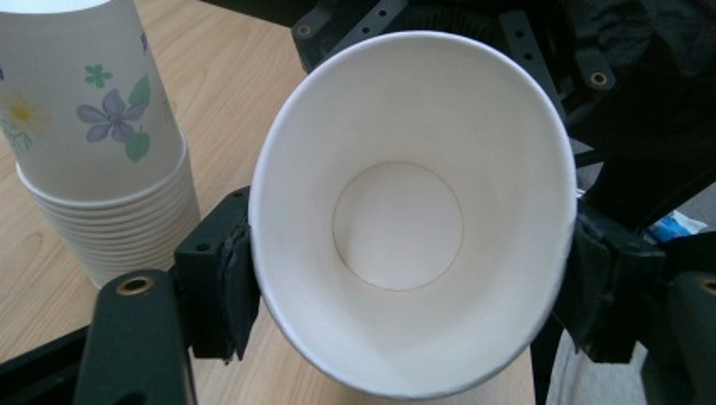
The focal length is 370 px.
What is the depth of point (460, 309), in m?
0.098
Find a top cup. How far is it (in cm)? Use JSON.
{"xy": [88, 124], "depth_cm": 14.0}
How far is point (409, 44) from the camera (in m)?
0.083
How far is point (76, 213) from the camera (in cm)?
16.5
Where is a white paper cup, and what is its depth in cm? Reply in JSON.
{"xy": [411, 206], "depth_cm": 13.5}
